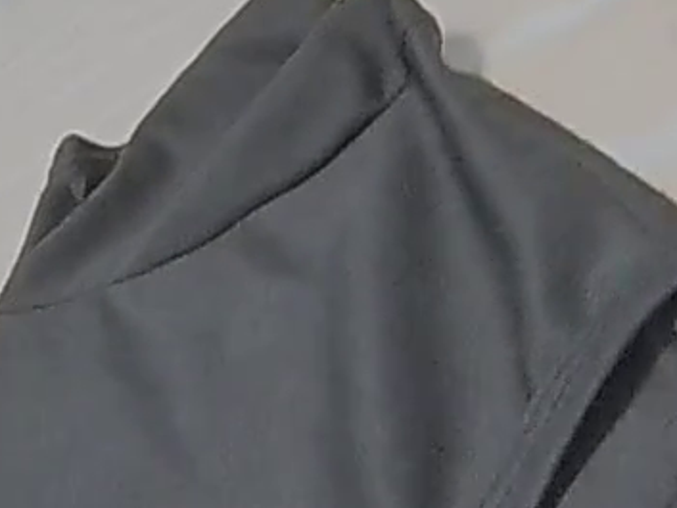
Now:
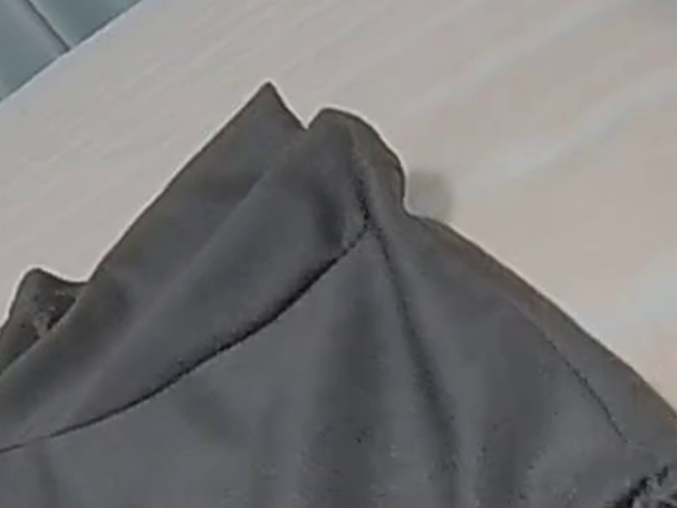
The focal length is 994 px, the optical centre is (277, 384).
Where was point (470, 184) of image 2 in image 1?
[500, 43]
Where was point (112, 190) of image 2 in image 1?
[133, 59]
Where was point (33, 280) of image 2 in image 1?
[70, 147]
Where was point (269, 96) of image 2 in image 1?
out of view
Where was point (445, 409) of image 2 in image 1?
[503, 232]
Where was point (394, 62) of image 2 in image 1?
out of view
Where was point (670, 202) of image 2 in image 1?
out of view
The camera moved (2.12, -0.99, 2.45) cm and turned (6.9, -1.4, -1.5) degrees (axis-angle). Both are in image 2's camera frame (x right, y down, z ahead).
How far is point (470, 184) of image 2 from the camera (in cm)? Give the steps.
Match in image 1: (500, 43)
Lens distortion: too large to triangulate
Depth by eye ≈ 25.4 cm
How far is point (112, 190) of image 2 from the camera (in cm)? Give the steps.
Match in image 1: (133, 59)
Lens distortion: too large to triangulate
Depth by eye ≈ 49.8 cm
